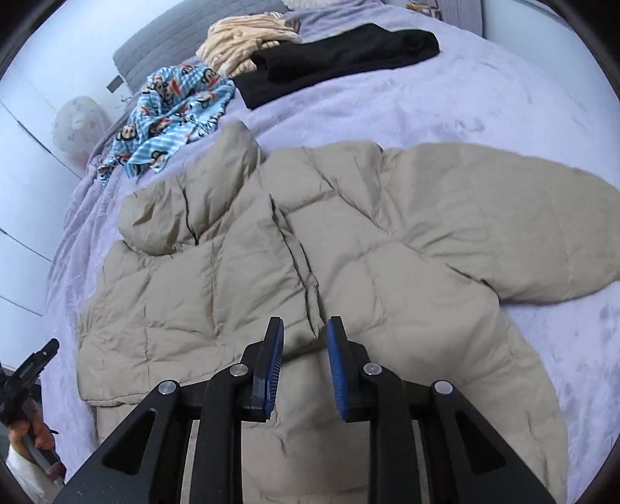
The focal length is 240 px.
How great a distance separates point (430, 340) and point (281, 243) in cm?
14.1

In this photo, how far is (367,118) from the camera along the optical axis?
29.4cm

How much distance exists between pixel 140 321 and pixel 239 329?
0.13m

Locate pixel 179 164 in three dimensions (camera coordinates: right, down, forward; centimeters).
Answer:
(-22.6, -18.7, 37.2)

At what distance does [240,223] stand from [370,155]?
0.15 meters

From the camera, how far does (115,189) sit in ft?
1.59

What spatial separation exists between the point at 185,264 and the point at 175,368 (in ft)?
0.37

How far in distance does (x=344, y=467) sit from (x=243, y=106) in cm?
61.3

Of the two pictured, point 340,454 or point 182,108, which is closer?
point 340,454

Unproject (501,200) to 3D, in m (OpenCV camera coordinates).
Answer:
(0.193, -0.063, 0.165)

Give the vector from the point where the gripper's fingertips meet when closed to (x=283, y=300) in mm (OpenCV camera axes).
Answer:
(-17, -9, 61)

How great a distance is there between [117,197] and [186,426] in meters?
0.62

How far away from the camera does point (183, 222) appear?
25.8cm

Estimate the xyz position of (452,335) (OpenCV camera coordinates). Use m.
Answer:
(0.111, 0.052, 0.147)

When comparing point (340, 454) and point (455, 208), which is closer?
point (340, 454)

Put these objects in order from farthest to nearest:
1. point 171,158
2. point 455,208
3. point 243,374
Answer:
1. point 171,158
2. point 455,208
3. point 243,374

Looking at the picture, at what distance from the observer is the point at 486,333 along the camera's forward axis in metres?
0.14

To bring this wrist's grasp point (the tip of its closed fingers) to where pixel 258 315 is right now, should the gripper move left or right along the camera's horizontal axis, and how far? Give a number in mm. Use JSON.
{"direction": "left", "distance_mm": 38}

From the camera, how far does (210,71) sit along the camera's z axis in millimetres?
492

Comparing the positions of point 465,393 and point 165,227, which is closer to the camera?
point 465,393

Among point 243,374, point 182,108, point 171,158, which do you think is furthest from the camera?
point 182,108

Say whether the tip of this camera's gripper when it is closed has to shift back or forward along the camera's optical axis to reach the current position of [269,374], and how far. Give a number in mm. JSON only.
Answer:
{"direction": "back", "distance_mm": 50}

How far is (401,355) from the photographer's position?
0.16 metres

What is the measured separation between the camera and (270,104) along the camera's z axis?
358 millimetres

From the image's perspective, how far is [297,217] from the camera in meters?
0.23

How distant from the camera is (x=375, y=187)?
0.701 ft

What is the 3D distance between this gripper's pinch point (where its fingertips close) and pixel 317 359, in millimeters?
63
